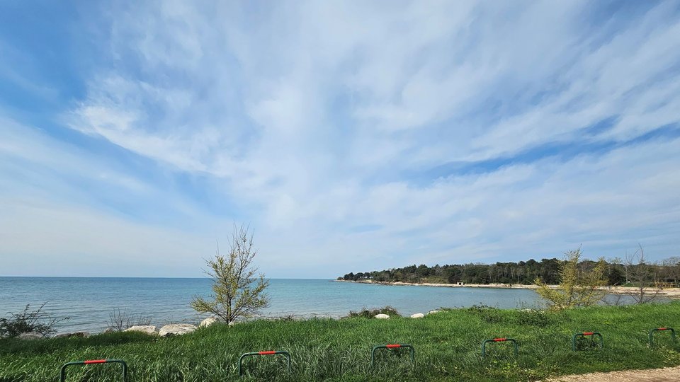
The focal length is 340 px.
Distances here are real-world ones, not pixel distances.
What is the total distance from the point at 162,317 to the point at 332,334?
24.2 metres

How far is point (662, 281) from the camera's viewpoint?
161ft

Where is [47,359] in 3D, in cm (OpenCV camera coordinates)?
(-671, 386, 792)

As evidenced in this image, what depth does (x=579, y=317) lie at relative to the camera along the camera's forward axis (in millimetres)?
16609

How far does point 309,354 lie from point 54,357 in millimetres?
6026

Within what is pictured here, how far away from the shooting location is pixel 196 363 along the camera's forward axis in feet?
23.9

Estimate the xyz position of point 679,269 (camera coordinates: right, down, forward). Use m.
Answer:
(55.90, 13.00, 56.75)

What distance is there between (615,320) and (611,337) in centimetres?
539

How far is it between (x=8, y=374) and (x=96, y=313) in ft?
105

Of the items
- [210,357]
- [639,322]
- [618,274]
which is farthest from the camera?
[618,274]

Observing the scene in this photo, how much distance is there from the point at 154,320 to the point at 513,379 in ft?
96.0

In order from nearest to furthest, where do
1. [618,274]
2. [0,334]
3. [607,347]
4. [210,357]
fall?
1. [210,357]
2. [607,347]
3. [0,334]
4. [618,274]

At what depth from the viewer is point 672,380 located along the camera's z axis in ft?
23.8

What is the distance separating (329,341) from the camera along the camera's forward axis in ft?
35.0

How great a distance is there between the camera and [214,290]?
17984 mm

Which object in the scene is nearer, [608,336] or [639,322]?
[608,336]

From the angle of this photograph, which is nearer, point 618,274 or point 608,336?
point 608,336

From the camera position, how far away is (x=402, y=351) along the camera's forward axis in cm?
906

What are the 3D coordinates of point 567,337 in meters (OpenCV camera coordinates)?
(7.23, 4.67, 10.95)

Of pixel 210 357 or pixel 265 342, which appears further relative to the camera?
pixel 265 342

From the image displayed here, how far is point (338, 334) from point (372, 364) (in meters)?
4.77

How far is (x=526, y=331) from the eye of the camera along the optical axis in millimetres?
12930

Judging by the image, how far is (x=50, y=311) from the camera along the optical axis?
33.8 metres
